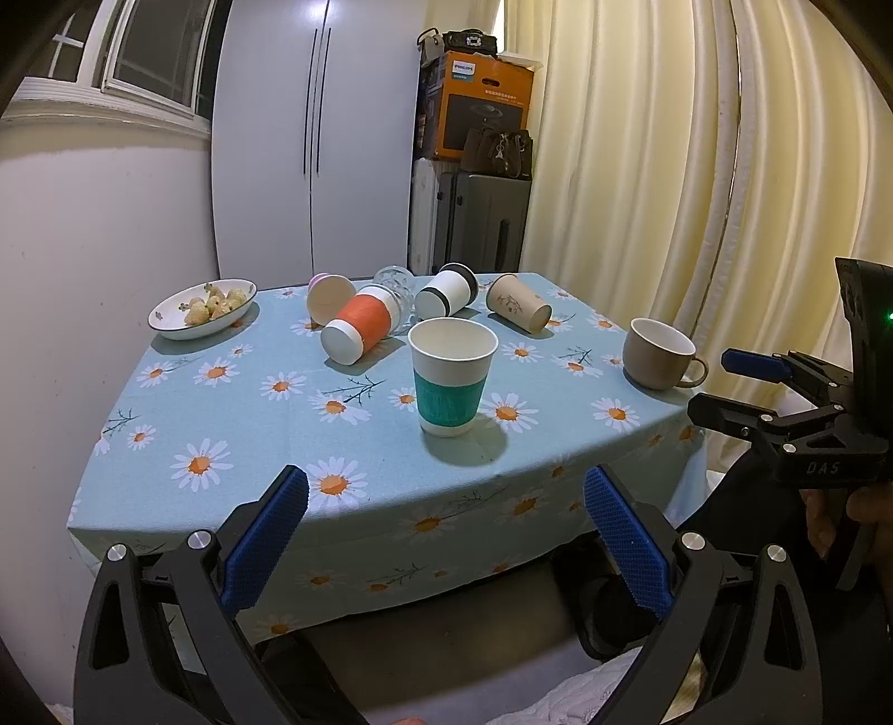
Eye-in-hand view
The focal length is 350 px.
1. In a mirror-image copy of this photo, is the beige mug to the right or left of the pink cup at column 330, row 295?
left
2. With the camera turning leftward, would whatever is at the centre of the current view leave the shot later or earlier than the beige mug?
later
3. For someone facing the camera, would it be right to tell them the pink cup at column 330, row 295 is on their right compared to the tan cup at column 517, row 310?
yes
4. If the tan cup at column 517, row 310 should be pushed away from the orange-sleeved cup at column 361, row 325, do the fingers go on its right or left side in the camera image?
left
